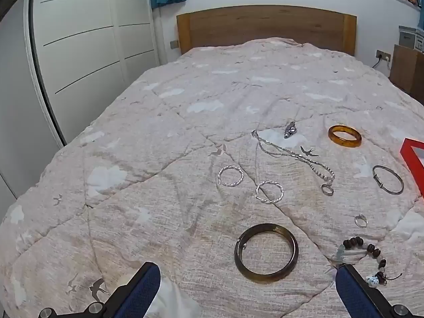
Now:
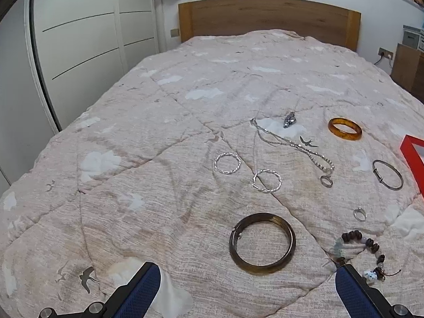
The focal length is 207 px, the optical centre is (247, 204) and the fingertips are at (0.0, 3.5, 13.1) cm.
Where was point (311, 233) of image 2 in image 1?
[313, 241]
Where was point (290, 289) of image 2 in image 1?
[293, 296]
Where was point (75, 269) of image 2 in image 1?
[85, 281]
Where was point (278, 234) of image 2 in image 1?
[281, 244]
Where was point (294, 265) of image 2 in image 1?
[297, 273]
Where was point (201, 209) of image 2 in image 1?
[206, 222]
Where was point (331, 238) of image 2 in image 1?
[333, 245]
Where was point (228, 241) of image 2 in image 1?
[233, 252]
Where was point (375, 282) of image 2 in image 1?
[377, 287]
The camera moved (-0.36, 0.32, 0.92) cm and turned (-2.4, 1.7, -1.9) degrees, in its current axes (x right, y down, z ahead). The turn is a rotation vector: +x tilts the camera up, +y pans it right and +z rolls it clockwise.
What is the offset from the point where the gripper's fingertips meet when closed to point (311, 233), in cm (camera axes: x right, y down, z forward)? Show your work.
Same point in image 1: (313, 241)
Lens distortion: small
Without the rotation = (313, 241) rotated by (2.4, -1.7, 1.9) degrees = (305, 234)
Shift in x = 305 - 311 = -6 px, too small to triangulate
Depth ≈ 23.7 cm
Right of the camera ≈ 7.6 cm
Down from the camera ≈ 3.4 cm
From the fingertips = (right, down, depth) - fingertips = (7.6, 3.4, 23.7) - (0.0, 3.5, 13.1) = (7.6, -0.1, 10.6) cm
Between the fingers? no
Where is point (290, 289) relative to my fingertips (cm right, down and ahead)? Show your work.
Same point in image 1: (293, 296)
Lens distortion: too large to triangulate
Depth ≈ 19.7 cm
Right of the camera ≈ 4.4 cm
Down from the camera ≈ 8.7 cm
From the fingertips = (right, down, depth) - fingertips = (4.4, 8.7, 19.7) - (0.0, 3.5, 13.1) = (4.4, 5.2, 6.6) cm
Between the fingers? no
